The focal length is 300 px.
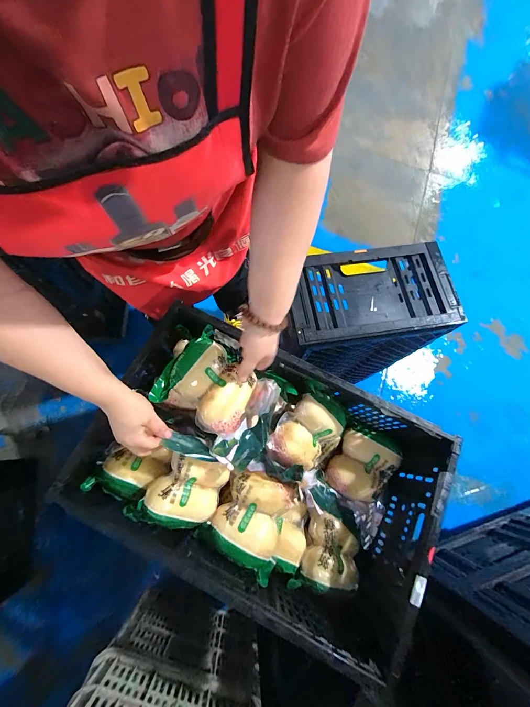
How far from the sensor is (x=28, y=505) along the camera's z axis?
105.7 cm

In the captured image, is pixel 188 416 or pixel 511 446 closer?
pixel 188 416

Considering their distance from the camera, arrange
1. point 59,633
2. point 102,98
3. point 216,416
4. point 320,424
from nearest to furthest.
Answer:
point 102,98, point 216,416, point 320,424, point 59,633

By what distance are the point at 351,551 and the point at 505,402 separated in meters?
1.073

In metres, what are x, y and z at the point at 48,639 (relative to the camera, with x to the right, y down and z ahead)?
(-0.778, 1.030, 1.072)

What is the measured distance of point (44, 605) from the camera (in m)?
1.072

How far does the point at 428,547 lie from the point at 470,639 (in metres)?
0.321

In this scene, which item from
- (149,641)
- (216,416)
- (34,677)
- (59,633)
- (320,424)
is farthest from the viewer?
(59,633)

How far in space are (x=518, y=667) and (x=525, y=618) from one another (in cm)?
9.9

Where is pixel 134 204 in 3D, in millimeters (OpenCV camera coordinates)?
(-111, -127, 254)

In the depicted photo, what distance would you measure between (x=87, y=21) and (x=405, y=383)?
132.8 cm

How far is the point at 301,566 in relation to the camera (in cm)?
58.8

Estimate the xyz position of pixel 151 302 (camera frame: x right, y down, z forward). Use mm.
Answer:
(-273, -122, 714)

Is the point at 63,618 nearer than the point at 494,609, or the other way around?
the point at 494,609

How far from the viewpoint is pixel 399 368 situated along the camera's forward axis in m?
1.268

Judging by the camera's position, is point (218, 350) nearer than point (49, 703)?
Yes

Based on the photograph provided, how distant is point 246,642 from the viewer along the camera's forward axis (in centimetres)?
89.5

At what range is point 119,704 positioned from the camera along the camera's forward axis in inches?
22.72

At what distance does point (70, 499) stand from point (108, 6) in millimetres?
1393

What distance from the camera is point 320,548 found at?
1.939 ft

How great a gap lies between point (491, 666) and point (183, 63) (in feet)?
3.147

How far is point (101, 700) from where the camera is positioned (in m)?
0.573

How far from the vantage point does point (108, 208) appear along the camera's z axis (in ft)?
0.807
